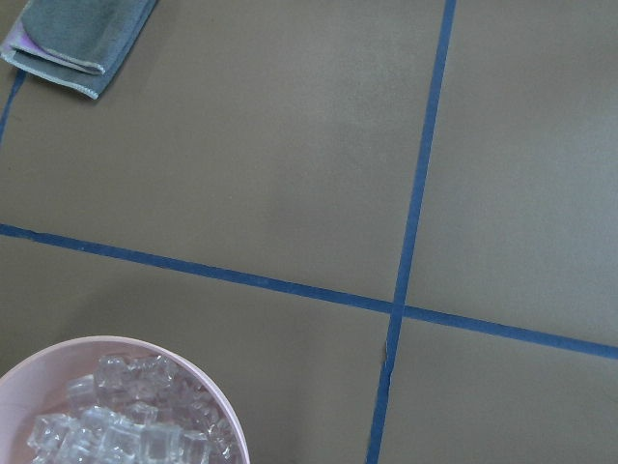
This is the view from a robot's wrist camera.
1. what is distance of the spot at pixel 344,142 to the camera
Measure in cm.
41.8 cm
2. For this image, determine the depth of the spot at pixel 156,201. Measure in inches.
16.3 in
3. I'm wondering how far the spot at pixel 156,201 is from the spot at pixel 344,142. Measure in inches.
7.2 in
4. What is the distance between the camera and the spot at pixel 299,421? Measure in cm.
37.4 cm
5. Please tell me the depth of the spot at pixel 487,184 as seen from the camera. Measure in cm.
40.5 cm
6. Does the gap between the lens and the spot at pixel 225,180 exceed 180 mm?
Yes
